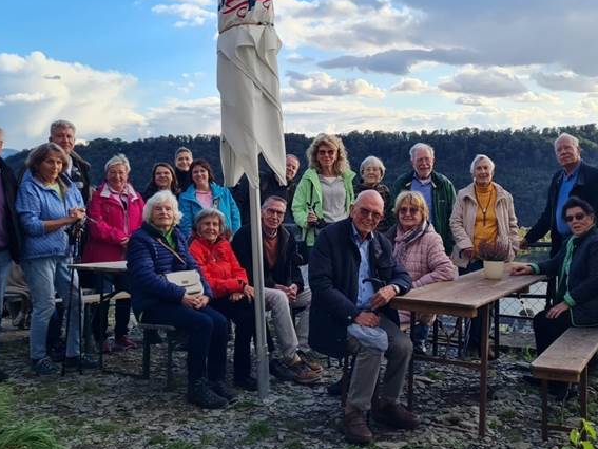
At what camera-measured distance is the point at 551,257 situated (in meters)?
5.16

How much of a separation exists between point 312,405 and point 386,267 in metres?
1.06

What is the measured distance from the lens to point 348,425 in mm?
3889

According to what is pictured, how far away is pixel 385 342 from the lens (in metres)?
4.02

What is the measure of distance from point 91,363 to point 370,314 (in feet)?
8.41

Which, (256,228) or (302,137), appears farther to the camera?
(302,137)

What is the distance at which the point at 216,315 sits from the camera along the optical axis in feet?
15.4

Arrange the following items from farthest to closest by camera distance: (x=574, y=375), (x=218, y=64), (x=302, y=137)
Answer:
(x=302, y=137), (x=218, y=64), (x=574, y=375)

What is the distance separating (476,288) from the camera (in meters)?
4.37

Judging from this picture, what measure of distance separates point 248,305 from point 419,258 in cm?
131

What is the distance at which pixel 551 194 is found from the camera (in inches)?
214

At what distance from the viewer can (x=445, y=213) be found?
572 cm

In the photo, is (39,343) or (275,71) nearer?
(275,71)

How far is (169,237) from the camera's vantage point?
15.9 ft

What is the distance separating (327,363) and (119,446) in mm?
2115

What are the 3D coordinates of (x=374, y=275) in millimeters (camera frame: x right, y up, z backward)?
(505, -334, -4390)

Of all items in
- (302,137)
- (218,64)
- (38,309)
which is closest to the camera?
(218,64)

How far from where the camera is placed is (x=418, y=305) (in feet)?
13.1

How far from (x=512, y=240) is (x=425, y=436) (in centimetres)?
216

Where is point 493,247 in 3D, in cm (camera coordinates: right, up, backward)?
(162, -19, -545)

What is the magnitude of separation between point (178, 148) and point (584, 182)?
377 cm

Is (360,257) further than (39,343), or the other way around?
(39,343)

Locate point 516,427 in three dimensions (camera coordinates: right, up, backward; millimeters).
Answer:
(1364, -1269, -4130)
